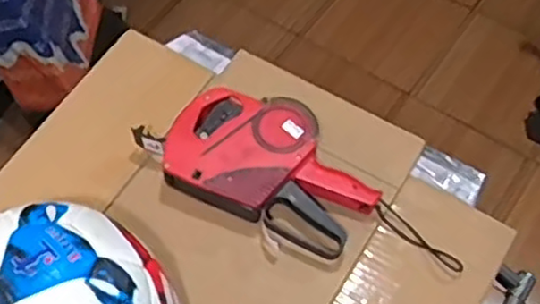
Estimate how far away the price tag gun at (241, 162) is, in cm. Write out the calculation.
Edges: (132, 132), (345, 232)
Actual size: about 25.0 cm
Size in the image = sqrt((345 - 132)^2 + (232 - 132)^2) = 235 px
Focal length: about 670 px
Distance from the camera = focal length * actual size / size in the image = 670 * 25.0 / 235 = 71.3 cm
